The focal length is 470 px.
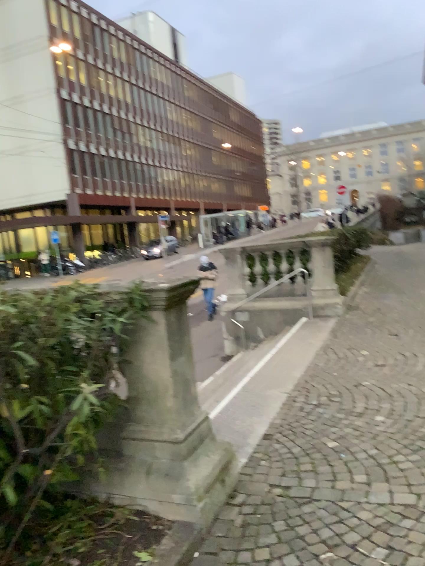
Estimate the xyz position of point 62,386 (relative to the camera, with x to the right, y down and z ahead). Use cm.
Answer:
(-73, 54, 229)

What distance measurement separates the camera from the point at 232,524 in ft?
8.93

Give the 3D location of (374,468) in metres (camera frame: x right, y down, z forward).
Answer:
(1.10, 1.30, 3.17)

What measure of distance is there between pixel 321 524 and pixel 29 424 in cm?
170

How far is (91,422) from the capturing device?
262cm

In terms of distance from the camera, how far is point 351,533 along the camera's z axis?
2.49 meters

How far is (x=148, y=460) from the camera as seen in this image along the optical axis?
9.27ft

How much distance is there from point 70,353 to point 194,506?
1.17m

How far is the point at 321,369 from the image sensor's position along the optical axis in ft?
16.3

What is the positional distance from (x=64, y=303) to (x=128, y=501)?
125 cm

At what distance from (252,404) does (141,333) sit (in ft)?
6.63

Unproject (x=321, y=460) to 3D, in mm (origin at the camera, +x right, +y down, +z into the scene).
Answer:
(783, 1311, 3352)

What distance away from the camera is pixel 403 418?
394 cm

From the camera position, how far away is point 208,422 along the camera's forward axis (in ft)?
11.0

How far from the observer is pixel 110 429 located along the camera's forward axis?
9.30ft

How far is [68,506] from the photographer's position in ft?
9.10

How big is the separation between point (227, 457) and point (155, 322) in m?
1.14
